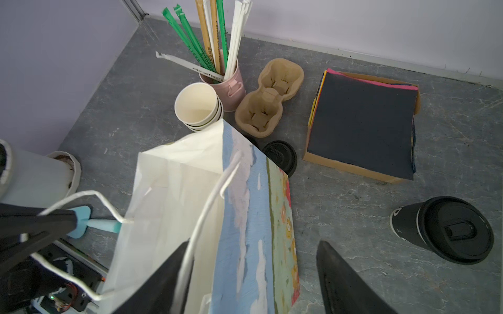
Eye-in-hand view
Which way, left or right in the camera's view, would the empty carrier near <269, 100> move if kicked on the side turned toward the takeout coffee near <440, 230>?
left
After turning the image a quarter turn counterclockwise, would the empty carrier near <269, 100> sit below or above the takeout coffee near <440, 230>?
below
